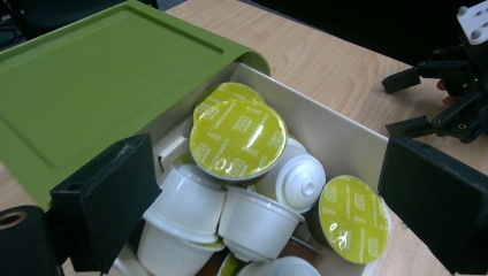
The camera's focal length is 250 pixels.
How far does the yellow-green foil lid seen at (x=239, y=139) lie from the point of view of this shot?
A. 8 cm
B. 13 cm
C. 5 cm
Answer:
B. 13 cm
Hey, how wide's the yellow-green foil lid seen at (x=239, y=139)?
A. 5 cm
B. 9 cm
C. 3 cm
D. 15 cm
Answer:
A. 5 cm
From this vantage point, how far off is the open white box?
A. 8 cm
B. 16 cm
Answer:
B. 16 cm
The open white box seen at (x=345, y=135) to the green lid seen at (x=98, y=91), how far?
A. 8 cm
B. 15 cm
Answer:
B. 15 cm
